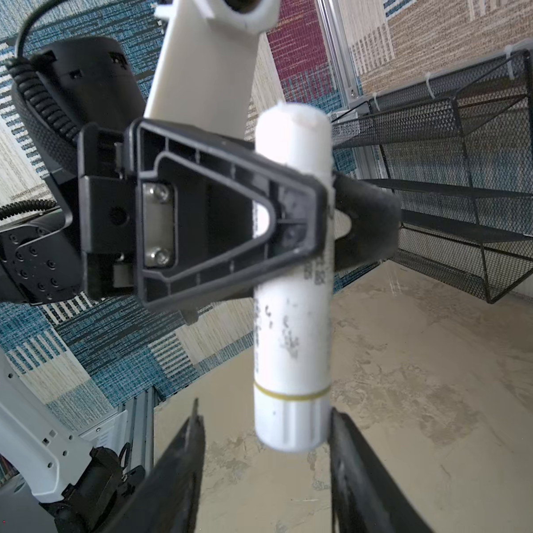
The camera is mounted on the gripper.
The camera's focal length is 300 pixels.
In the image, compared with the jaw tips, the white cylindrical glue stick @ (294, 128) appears higher.
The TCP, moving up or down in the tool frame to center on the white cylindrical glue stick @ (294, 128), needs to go 0.082 metres up.
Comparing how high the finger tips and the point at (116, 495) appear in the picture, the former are higher.
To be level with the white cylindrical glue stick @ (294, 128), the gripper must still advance 0.023 metres.
